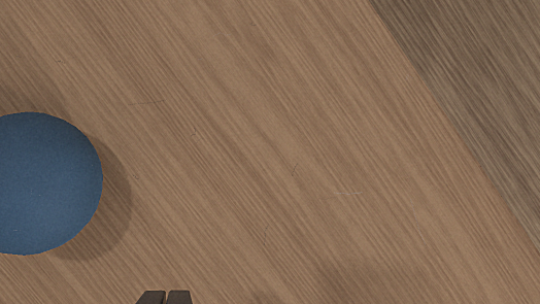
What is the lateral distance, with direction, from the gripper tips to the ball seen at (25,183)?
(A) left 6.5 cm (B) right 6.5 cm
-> (A) left 6.5 cm
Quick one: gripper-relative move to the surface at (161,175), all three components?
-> left 1.9 cm / up 0.4 cm / forward 12.6 cm
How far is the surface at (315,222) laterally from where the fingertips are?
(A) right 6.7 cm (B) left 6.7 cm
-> (A) right 6.7 cm
